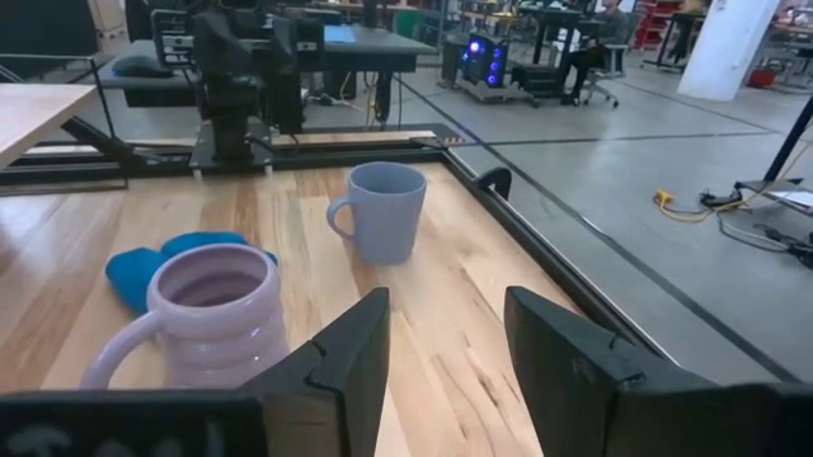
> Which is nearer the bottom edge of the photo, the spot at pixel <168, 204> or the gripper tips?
The gripper tips are closer to the bottom edge than the spot at pixel <168, 204>.
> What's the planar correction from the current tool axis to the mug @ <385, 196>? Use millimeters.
Move 34 millimeters left and 62 millimeters down.
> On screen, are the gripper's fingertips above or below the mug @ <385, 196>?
In the image, the gripper's fingertips are below the mug @ <385, 196>.
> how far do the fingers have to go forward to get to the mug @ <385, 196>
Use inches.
That'd be 12.5 inches.
